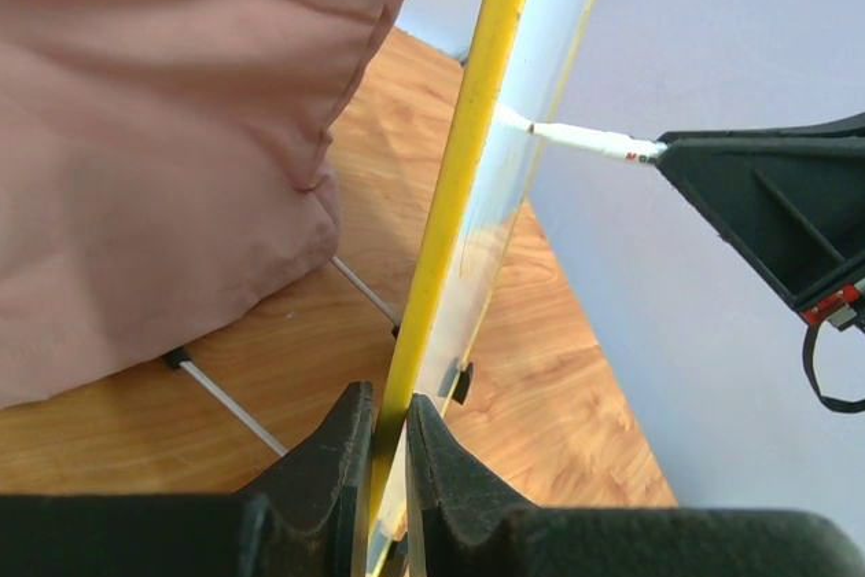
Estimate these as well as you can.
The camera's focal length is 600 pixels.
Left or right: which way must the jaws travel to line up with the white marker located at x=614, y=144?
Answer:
I'd say right.
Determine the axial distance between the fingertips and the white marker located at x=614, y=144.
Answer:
That'd be 0.126 m.
